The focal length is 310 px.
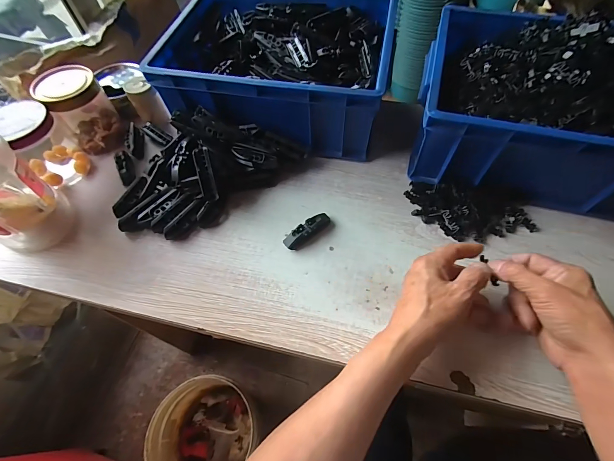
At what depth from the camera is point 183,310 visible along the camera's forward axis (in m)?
0.382

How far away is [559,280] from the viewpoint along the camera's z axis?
31.1cm

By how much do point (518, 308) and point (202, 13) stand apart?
65.2 cm

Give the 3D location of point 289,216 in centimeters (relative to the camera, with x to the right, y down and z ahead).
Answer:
(-2.5, -2.0, 44.8)

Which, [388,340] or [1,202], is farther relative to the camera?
[1,202]

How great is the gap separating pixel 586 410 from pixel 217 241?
429 millimetres

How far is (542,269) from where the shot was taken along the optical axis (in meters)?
0.330

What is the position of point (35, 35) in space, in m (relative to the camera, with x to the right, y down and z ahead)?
(-1.342, -0.964, 1.534)

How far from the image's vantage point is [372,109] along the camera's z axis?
40.6 cm

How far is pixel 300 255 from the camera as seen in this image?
416 mm

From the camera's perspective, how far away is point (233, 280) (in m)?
0.401

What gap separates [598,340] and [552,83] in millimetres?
282

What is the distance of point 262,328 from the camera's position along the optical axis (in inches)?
14.57

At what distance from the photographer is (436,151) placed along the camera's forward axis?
41.8 cm

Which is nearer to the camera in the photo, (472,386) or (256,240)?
(472,386)

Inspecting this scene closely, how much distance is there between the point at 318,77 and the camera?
45.3 cm

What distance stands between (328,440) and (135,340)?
3.457 feet

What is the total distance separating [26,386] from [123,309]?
92.8 cm

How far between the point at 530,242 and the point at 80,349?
4.085 feet

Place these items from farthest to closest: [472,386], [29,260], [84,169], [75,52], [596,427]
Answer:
[75,52] → [84,169] → [29,260] → [472,386] → [596,427]

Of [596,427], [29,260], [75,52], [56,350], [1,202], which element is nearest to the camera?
[596,427]

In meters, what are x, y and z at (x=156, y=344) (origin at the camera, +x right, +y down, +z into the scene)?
(-0.541, 0.408, 1.116)

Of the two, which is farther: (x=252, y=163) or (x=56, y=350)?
(x=56, y=350)
